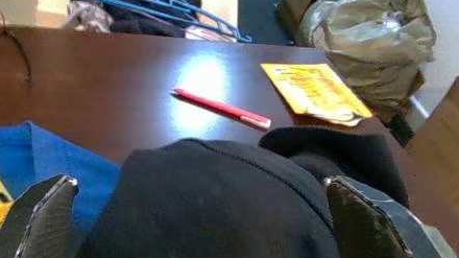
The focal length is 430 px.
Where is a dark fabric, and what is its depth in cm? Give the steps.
Pixel: (324, 151)
Opposite edges: (266, 133), (399, 172)
Span in the image = √((399 − 266)² + (172 − 133)²) = 139 px
Physical span ≈ 7.3 cm
Distance from the camera = focal length × physical span ÷ span in the image = 430 × 7.3 ÷ 139 = 22.6 cm
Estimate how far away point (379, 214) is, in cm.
8.7
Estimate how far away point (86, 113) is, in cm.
48.9
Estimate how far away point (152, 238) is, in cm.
12.8
